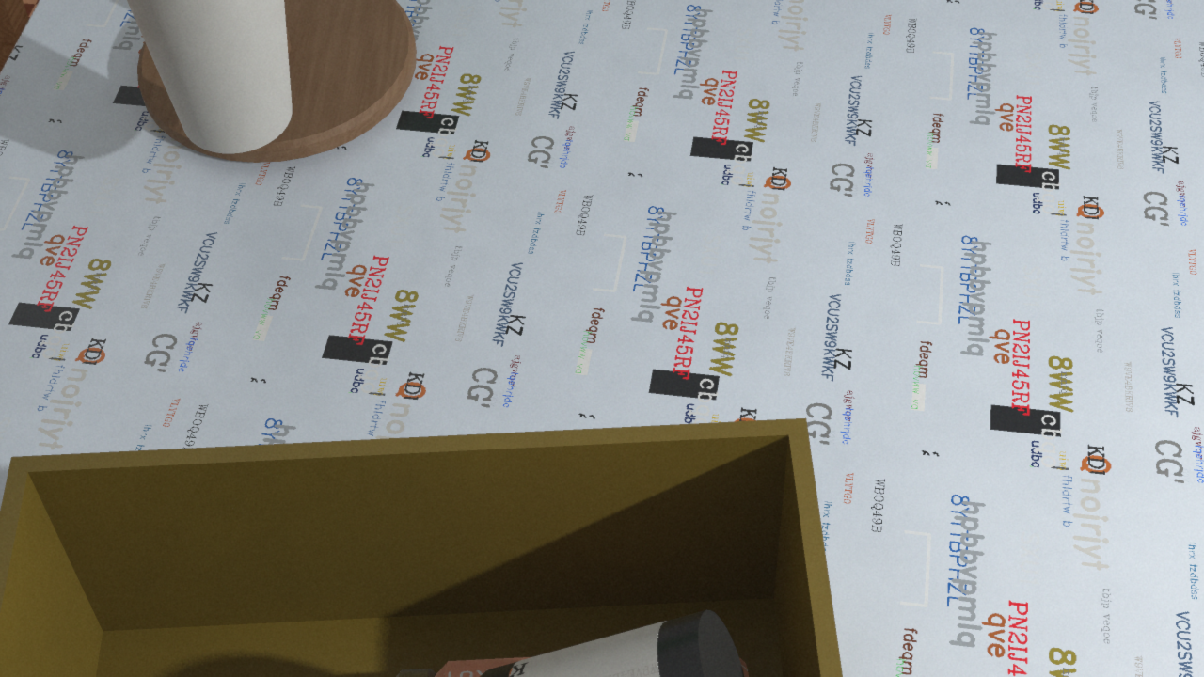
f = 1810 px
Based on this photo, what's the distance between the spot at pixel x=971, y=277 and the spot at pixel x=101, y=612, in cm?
43.5 cm
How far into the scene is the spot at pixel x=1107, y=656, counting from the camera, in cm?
74.9 cm
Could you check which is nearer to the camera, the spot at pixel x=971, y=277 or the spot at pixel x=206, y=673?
the spot at pixel x=206, y=673
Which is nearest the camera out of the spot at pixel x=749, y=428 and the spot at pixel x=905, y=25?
the spot at pixel x=749, y=428
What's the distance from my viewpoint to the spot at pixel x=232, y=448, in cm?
68.0 cm
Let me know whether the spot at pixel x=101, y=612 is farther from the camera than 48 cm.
yes
